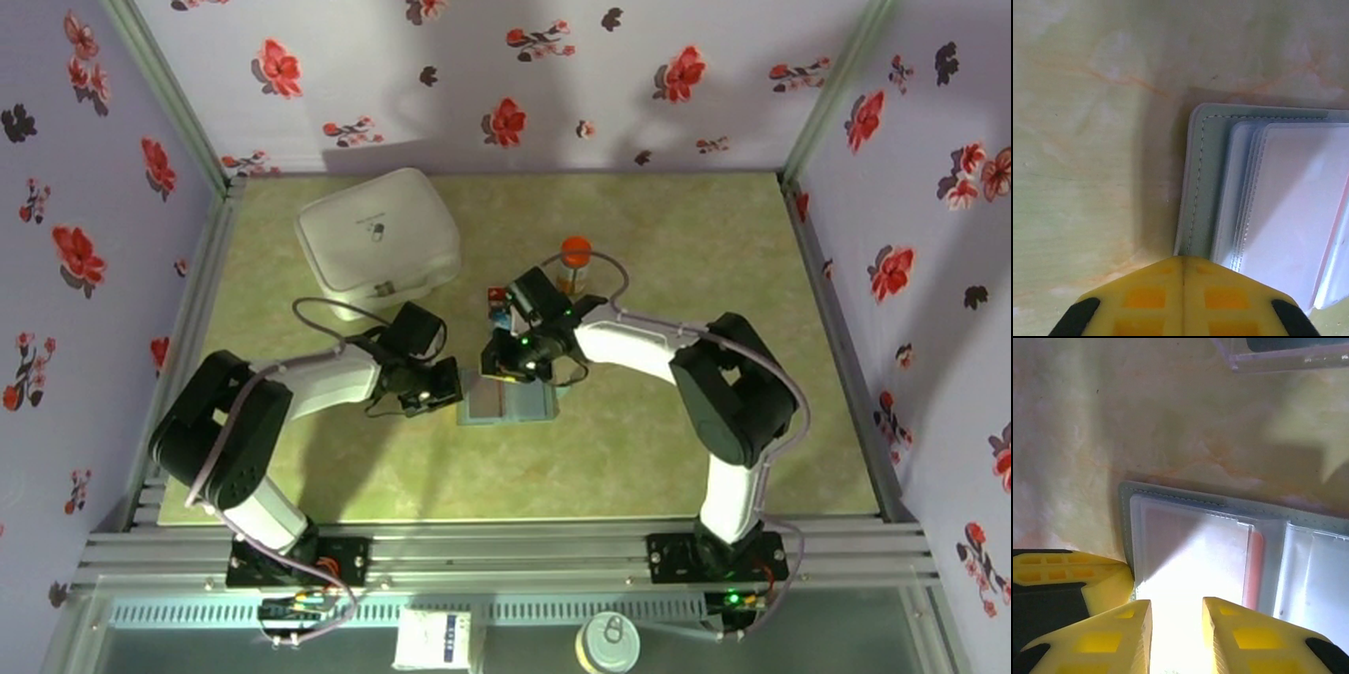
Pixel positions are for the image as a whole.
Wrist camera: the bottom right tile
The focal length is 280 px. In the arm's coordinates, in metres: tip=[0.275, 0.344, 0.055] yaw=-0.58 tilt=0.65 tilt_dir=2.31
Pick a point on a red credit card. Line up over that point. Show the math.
Red credit card: pixel (1254, 568)
Spot straight below the gripper: (1225, 567)
Offset right in the image: about 0.013 m
Offset up in the image: about 0.005 m
Image right, in the arm's axes = (cos(yaw), sin(yaw)) = (cos(-0.58), sin(-0.58)) = (0.836, -0.548)
Image up, in the arm's axes = (-sin(yaw), cos(yaw)) = (0.548, 0.836)
Move = offset right * image right + offset up * image up = 0.013 * (0.836, -0.548) + 0.005 * (0.548, 0.836) = (0.014, -0.003) m
New position = tip + move = (0.275, 0.344) + (0.014, -0.003) = (0.289, 0.341) m
Length of the move = sqrt(0.014^2 + (-0.003)^2) = 0.014 m
Already lined up (within 0.02 m)? 0.014 < 0.02, so yes
